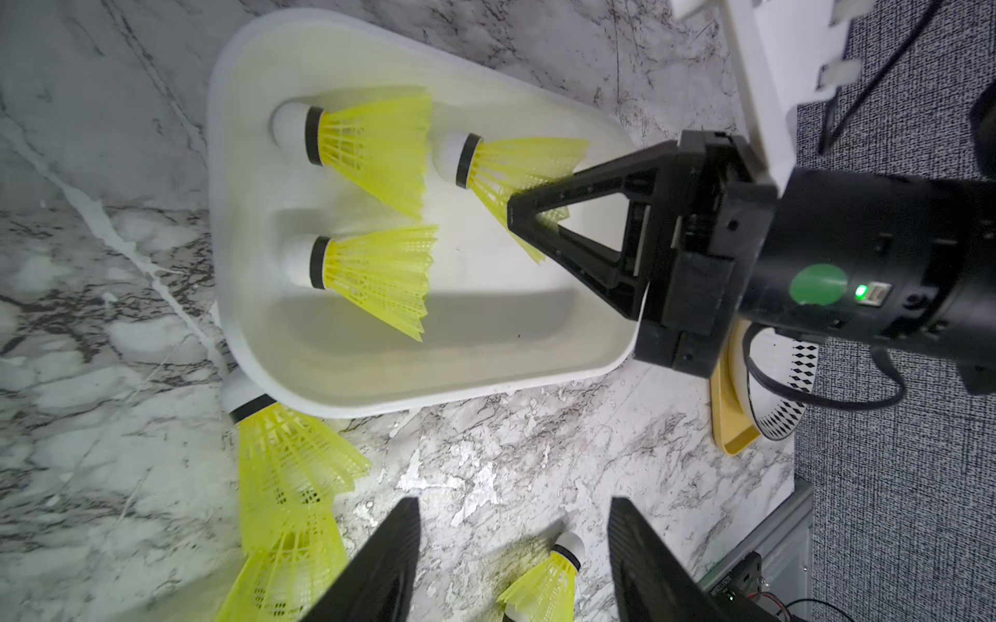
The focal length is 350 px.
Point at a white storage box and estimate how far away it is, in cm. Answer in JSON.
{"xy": [520, 329], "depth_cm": 27.6}
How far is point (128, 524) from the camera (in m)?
0.165
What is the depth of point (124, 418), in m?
0.163
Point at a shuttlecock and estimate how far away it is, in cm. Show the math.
Pixel: (375, 266)
Endpoints: (282, 263), (429, 283)
Apparent span = sqrt((429 - 282)^2 + (283 - 263)^2) = 148 px
Actual span: about 8.0 cm
Distance = focal length * actual span / apparent span = 350 * 8.0 / 148 = 18.9 cm
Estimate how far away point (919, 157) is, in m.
0.473
